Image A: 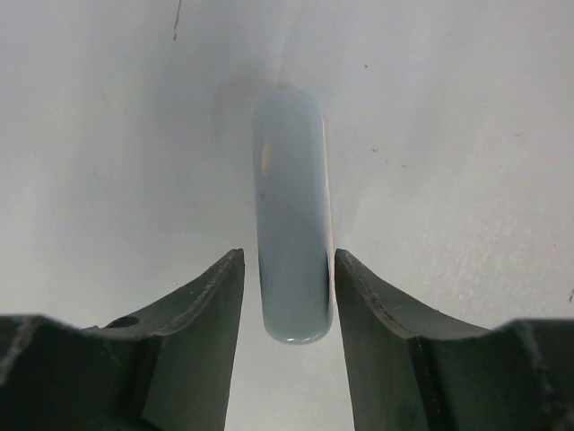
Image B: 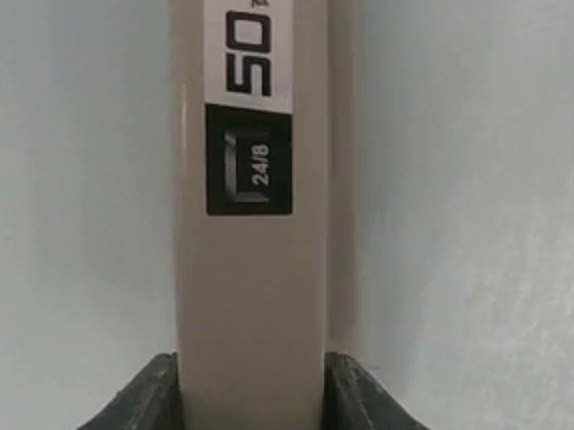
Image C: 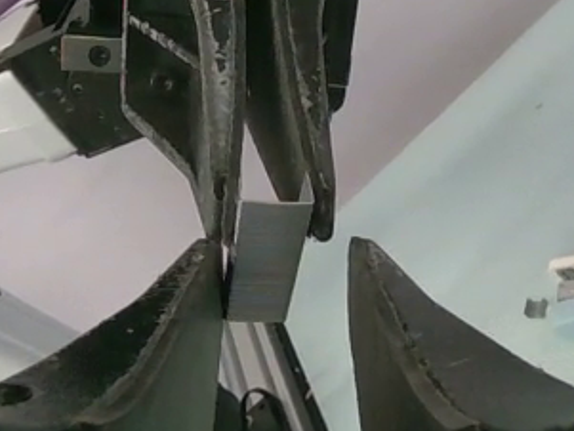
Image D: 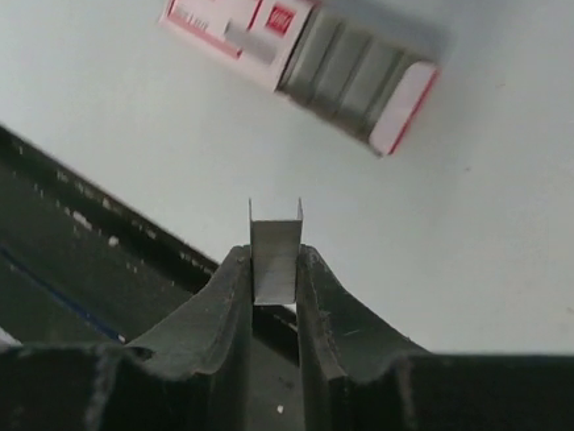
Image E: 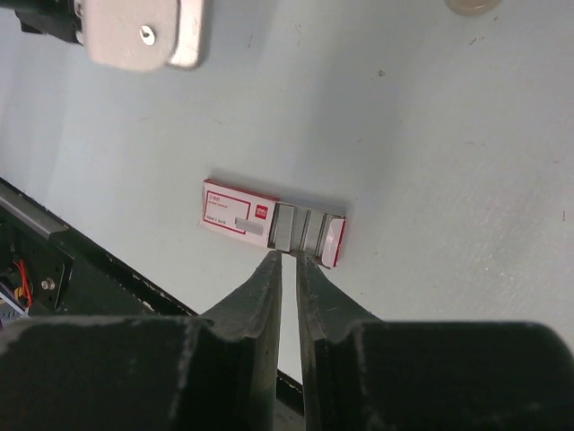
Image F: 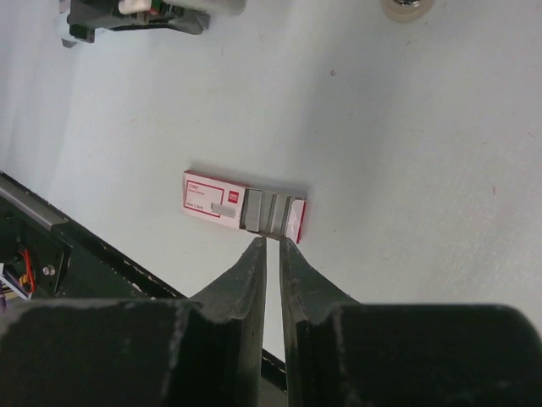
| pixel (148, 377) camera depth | 3 centimetres |
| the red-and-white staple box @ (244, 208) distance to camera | 29 centimetres |
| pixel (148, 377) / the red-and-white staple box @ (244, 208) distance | 26 centimetres |
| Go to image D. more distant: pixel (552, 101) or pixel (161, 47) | Pixel (161, 47) |
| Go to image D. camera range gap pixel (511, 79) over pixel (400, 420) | 14 centimetres |
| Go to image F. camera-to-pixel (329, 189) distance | 27 centimetres |
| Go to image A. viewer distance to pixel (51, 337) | 4 centimetres |
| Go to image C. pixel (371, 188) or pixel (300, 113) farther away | Pixel (371, 188) |
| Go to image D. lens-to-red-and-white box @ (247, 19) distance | 21 centimetres |
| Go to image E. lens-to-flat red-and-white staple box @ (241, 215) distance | 28 centimetres |
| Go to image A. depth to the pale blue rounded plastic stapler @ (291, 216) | 15 centimetres |
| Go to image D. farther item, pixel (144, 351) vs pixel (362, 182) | Pixel (362, 182) |
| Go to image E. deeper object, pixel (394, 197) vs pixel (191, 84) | Pixel (191, 84) |
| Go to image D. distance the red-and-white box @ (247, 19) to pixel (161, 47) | 6 centimetres |
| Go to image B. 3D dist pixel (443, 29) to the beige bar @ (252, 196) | 5 centimetres |
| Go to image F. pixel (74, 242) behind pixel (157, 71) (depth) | 7 centimetres |
